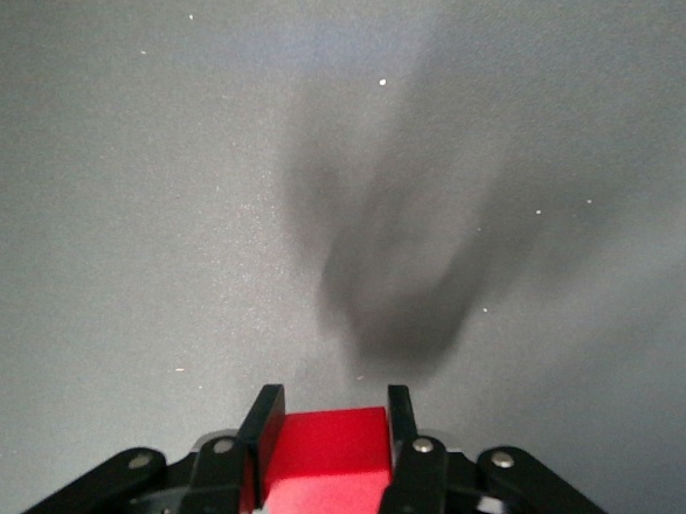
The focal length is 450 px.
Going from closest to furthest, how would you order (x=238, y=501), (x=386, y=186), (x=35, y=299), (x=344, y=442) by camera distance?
(x=238, y=501) → (x=344, y=442) → (x=386, y=186) → (x=35, y=299)

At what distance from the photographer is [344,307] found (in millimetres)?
180

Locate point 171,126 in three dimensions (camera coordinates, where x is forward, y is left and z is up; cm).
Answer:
(15.9, 6.0, 4.6)

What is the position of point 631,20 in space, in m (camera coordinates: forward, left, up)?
(0.132, -0.087, 0.071)

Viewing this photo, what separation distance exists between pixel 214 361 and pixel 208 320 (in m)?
0.020

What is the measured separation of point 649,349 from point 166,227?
194 mm

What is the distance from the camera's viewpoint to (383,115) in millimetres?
151

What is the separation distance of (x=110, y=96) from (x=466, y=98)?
121 mm

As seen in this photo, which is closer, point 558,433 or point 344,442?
point 344,442

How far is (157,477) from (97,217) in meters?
0.107

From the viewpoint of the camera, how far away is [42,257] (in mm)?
184

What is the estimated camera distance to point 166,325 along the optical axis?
191 mm

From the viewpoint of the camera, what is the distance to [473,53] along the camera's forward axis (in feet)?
0.461

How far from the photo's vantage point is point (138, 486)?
0.340 feet

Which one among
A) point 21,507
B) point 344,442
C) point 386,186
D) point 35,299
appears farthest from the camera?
point 21,507

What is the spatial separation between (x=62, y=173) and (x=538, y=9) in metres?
0.173

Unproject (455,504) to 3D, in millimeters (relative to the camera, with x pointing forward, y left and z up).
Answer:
(103, -26, -57)

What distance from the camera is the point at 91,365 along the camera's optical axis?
0.203m

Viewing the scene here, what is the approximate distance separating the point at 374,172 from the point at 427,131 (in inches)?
0.88

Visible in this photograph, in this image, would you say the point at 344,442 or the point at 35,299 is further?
the point at 35,299

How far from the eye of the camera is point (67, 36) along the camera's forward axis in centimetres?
15.1

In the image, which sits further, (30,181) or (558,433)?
(558,433)

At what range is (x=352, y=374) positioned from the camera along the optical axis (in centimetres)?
19.2
